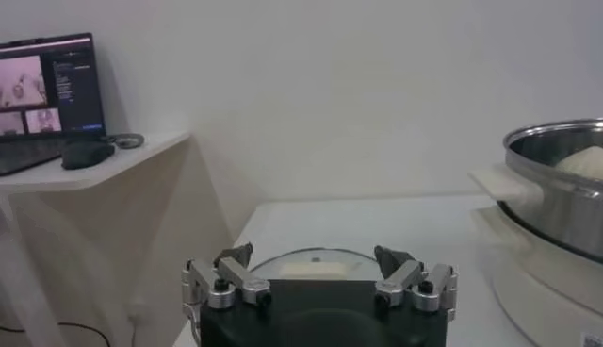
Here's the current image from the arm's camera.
Question: Which is farther away in this picture, the point at [85, 288] or the point at [166, 88]?
Answer: The point at [85, 288] lies farther out.

Question: How far away does the point at [376, 143] sit from the point where this was shot?
Answer: Depth: 74.3 cm.

Question: please estimate depth for the point at [49, 199]
Answer: Its depth is about 98.2 cm.

Question: the depth at the point at [196, 114]?
Answer: 79.4 cm.

Question: What's the 3D distance the point at [49, 199] to the point at [356, 229]?
Answer: Roughly 98.4 cm in a straight line.

Question: the depth at the point at [415, 41]?
Answer: It's 66.3 cm away.

Question: Depth to the point at [356, 229], please.
Answer: Its depth is about 64.5 cm.

Question: How far off is the point at [85, 288] from the point at [196, 114]?
Answer: Somewhere around 80.0 cm.

